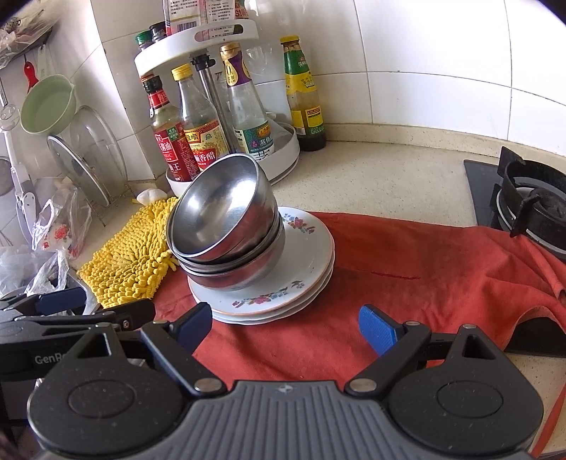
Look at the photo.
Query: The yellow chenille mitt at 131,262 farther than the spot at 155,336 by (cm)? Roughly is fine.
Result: 30 centimetres
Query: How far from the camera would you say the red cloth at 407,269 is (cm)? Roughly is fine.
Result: 27 centimetres
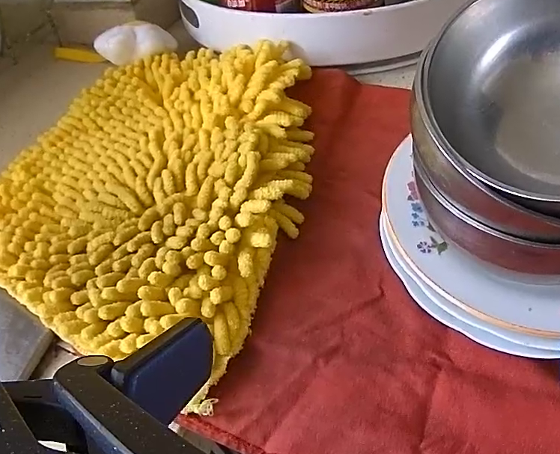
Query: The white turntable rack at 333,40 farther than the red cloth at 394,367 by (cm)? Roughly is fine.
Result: 15 centimetres
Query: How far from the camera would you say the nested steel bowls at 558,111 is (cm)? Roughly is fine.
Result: 20 centimetres
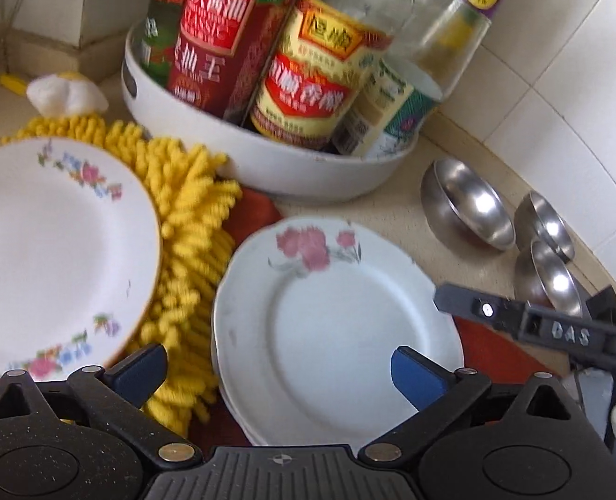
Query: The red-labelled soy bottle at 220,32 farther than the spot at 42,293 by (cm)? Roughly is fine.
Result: 2 centimetres
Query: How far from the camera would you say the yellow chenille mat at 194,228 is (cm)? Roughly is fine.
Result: 18 centimetres
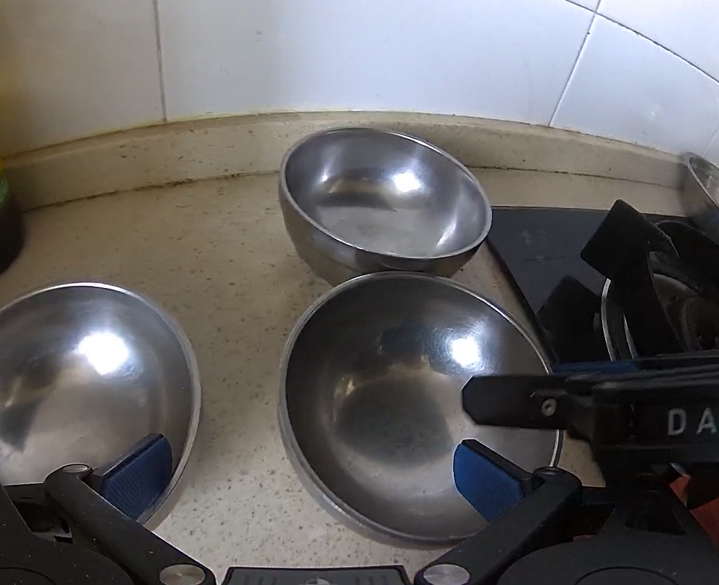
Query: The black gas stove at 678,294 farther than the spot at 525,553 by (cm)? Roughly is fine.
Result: 22 centimetres
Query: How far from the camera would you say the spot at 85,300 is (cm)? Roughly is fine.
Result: 16 centimetres
